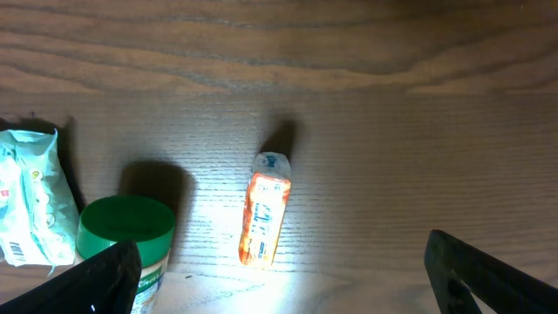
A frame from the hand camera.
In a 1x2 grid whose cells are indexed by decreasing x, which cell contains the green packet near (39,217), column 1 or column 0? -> column 1
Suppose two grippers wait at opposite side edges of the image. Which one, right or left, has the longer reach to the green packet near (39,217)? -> right
